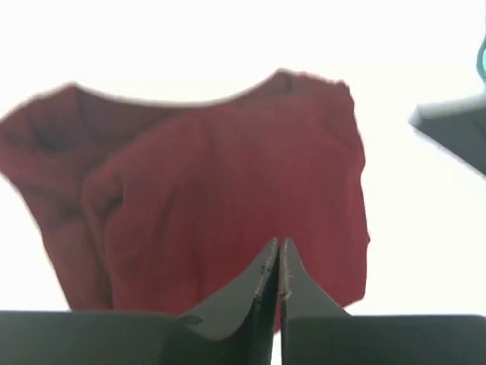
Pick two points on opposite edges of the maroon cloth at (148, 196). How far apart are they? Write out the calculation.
Physical span ~ 27.2 cm
Edges: (27, 203), (360, 185)
Span in pixels = sqrt((360 - 27)**2 + (203 - 185)**2) = 333 px
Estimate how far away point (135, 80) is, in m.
0.26
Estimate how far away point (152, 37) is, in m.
0.26
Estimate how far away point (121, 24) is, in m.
0.24
